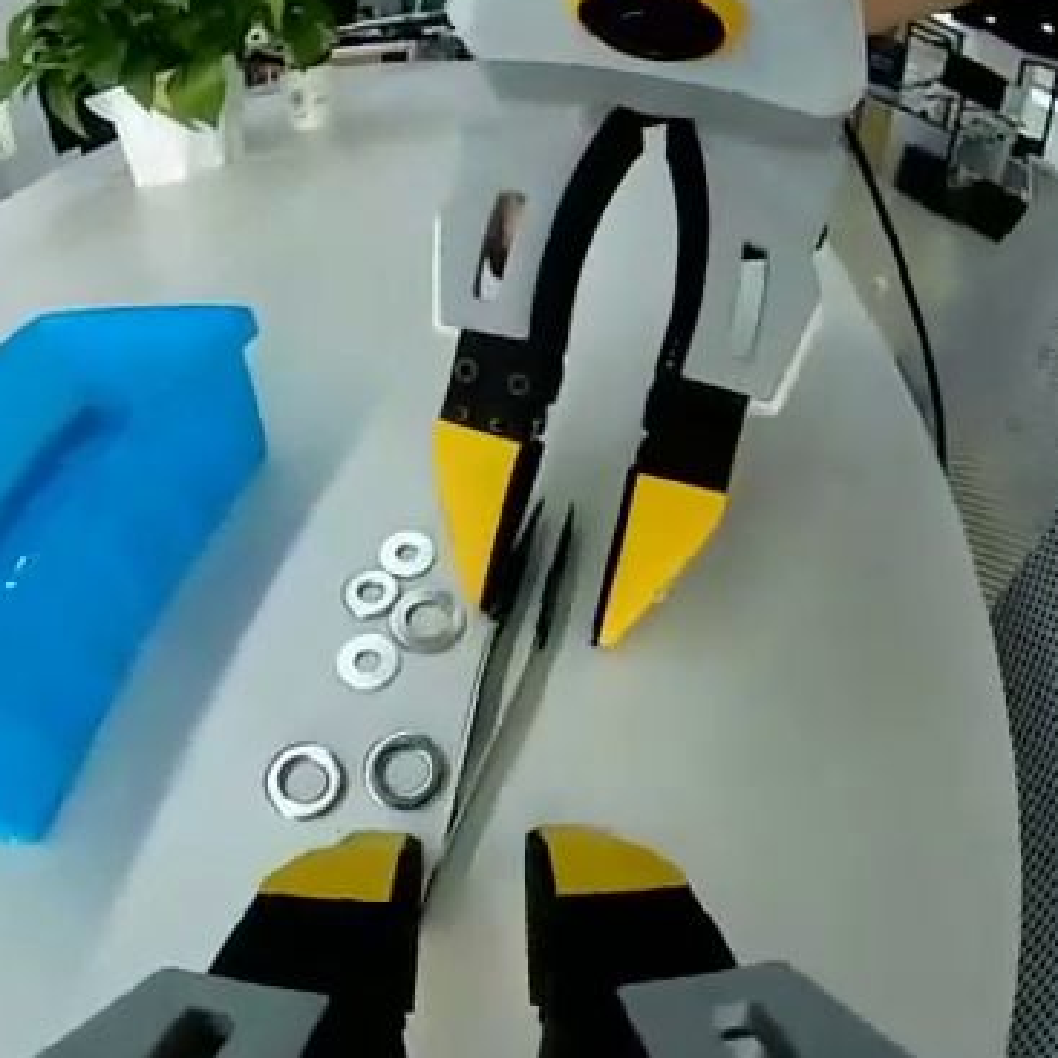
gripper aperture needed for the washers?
About 1.9 cm, judging by the image.
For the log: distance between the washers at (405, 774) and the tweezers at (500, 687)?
About 3.2 cm apart.
